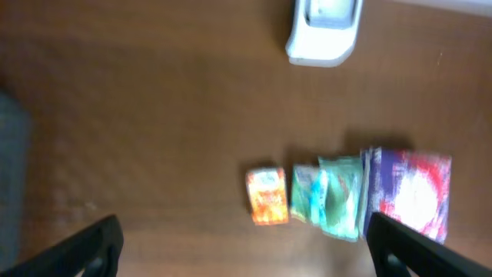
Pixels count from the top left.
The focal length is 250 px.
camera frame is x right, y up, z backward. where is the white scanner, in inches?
(4.3, 6.5, -13.5)
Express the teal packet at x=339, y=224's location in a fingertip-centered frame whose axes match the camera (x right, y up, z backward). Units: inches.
(5.3, -3.5, -10.5)
